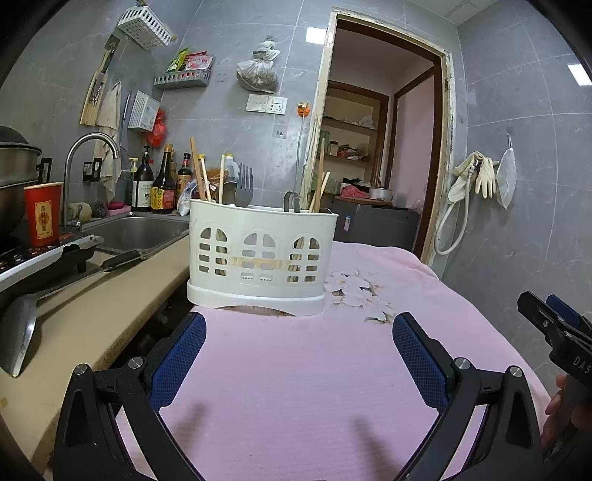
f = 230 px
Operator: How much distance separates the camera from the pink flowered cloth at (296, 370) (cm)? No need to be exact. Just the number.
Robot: 18
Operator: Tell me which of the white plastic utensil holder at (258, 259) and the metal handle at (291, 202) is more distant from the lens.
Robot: metal handle
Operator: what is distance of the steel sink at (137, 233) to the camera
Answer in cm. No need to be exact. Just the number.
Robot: 67
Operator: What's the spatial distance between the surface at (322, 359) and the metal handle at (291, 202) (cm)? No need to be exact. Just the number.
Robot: 21
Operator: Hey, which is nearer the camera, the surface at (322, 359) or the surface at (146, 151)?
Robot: surface at (322, 359)
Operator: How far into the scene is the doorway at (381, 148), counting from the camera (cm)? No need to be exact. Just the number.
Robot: 204
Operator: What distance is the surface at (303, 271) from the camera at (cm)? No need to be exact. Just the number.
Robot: 27
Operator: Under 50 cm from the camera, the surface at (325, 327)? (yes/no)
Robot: yes
